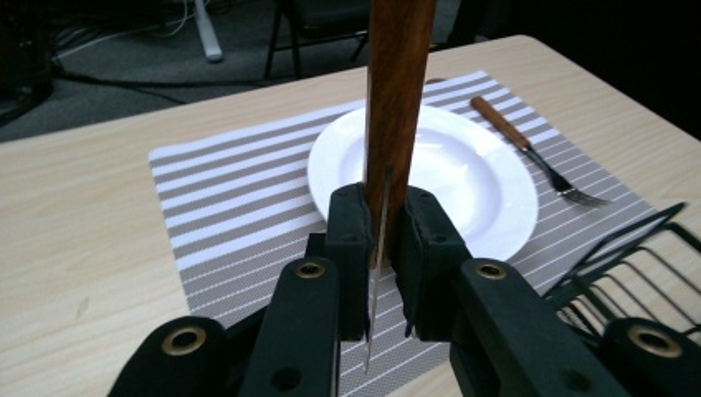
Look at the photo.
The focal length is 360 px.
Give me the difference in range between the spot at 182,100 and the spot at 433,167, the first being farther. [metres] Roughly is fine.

1.08m

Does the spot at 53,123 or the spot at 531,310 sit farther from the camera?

the spot at 53,123

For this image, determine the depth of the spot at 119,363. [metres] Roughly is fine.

0.24m

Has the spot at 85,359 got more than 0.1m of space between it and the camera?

yes

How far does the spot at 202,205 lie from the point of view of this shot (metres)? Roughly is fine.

0.33m

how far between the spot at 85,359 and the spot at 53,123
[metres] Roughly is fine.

1.47m

